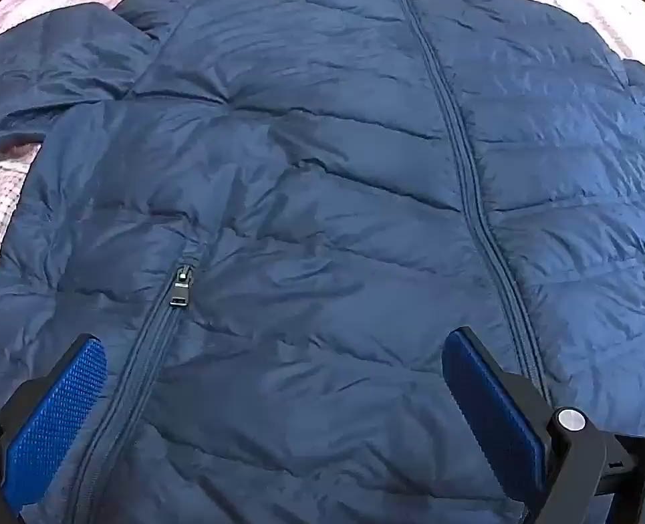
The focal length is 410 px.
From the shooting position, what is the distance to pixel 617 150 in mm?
286

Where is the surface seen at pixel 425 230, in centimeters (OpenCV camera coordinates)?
(5.9, -1.7, 22.8)

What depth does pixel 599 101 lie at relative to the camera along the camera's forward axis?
0.313 metres

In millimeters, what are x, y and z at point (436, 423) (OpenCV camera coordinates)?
(48, 67, 156)

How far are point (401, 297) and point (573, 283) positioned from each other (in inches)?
4.48

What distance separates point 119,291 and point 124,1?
1.132 ft

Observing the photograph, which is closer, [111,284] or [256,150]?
[111,284]

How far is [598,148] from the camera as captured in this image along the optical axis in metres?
0.283

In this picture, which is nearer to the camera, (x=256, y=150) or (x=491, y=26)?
(x=256, y=150)

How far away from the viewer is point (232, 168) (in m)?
0.240

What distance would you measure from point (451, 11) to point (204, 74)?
280 millimetres

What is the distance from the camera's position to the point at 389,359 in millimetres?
176

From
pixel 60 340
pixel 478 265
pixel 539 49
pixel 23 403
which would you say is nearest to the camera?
pixel 23 403

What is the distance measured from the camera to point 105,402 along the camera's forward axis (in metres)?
0.160

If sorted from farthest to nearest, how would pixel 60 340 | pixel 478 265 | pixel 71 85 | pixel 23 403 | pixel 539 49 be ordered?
pixel 539 49
pixel 71 85
pixel 478 265
pixel 60 340
pixel 23 403

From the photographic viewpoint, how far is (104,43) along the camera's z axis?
0.294 metres

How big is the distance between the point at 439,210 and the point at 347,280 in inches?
3.23

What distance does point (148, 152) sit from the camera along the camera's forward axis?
0.794ft

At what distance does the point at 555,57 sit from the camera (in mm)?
339

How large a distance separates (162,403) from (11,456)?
4.36 inches

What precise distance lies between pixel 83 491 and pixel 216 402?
0.075m

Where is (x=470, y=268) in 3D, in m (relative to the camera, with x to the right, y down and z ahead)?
(0.082, 0.005, 0.215)

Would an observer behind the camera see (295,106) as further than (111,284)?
Yes
